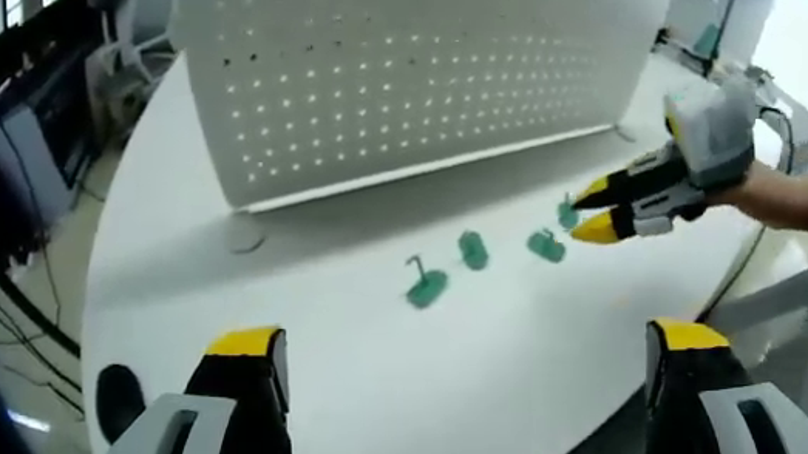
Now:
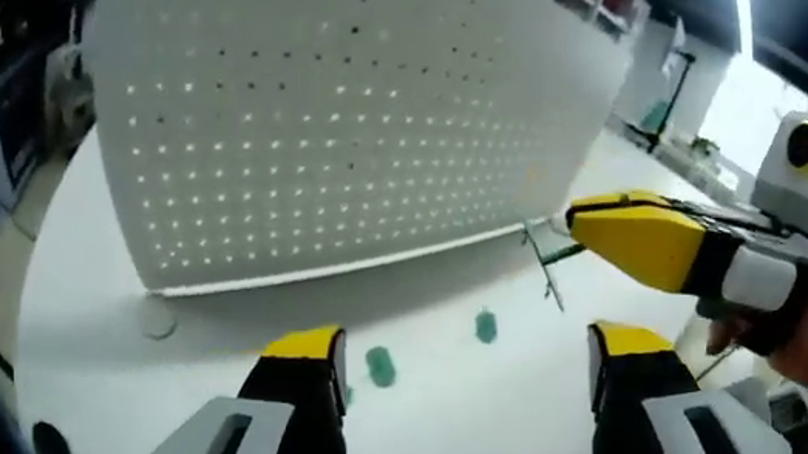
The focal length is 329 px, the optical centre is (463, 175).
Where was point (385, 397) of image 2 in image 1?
[476, 283]
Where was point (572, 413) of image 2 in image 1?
[652, 299]
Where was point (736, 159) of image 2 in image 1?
[788, 90]
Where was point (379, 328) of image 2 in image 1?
[462, 219]
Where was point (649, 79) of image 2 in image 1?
[697, 4]
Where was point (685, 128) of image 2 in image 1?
[737, 55]
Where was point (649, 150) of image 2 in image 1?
[704, 75]
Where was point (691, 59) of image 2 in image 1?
out of view
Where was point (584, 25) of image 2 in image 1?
out of view
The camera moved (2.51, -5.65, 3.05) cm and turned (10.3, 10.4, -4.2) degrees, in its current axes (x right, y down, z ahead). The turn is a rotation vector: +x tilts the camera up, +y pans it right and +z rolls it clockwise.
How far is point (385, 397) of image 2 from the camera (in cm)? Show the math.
In image 1: (476, 283)
Lens distortion: too large to triangulate
Depth by eye ≈ 25.8 cm
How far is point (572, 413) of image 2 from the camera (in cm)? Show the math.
In image 1: (652, 299)
Lens distortion: too large to triangulate
Depth by eye ≈ 29.1 cm
